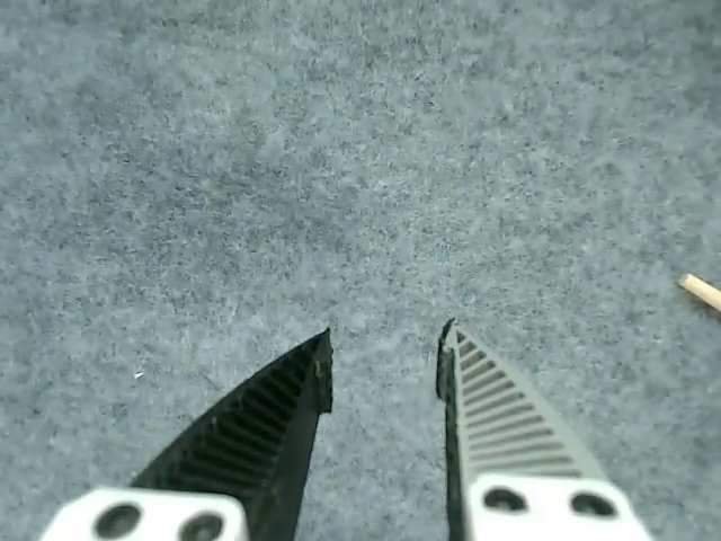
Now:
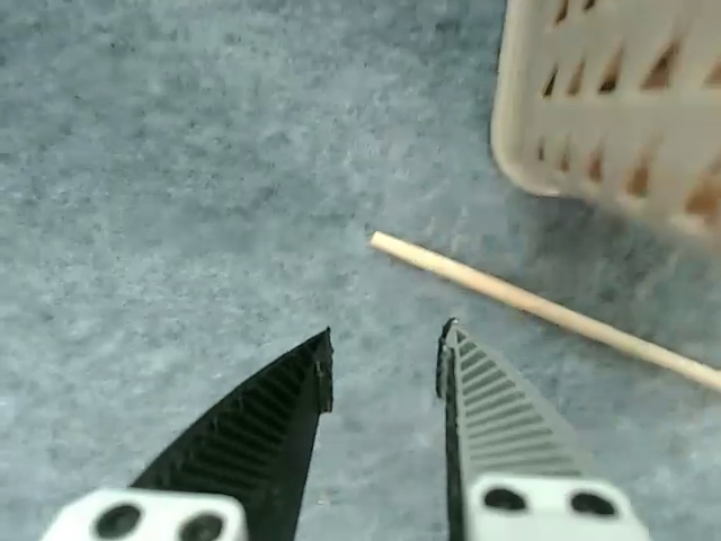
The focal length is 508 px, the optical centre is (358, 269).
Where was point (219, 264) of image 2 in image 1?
[510, 277]
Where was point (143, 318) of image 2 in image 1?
[419, 318]
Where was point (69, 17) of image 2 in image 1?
[437, 32]
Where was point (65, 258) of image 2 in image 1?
[362, 246]
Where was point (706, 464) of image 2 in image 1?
out of view
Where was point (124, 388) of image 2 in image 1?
[378, 389]
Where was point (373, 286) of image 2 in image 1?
[665, 328]
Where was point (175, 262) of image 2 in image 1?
[467, 267]
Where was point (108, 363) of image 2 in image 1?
[371, 359]
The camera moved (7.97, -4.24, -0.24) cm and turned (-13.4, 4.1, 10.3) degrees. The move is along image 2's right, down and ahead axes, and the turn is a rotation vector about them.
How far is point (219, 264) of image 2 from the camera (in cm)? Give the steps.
In image 1: (510, 277)
Lens distortion: small
With the camera's turn undone = (510, 277) rotated by (13.4, -4.1, -10.3) degrees = (463, 133)
Parallax in x = 463 − 219 = 244 px
Pixels from centre = 463 − 358 = 105 px
Depth = (focal length × move right − pixels from centre × move ahead) / parallax = (508 × 7.97 − 105 × (-0.24)) / 244 = (4048.76 − (-25.2)) / 244 = 4073.96 / 244 = 16.7 cm
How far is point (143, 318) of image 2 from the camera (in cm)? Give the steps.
In image 1: (419, 318)
Lens distortion: small
With the camera's turn undone = (419, 318) rotated by (13.4, -4.1, -10.3) degrees = (380, 191)
Parallax in x = 380 − 143 = 237 px
Pixels from centre = 380 − 358 = 22 px
Depth = (focal length × move right − pixels from centre × move ahead) / parallax = (508 × 7.97 − 22 × (-0.24)) / 237 = (4048.76 − (-5.28)) / 237 = 4054.04 / 237 = 17.1 cm
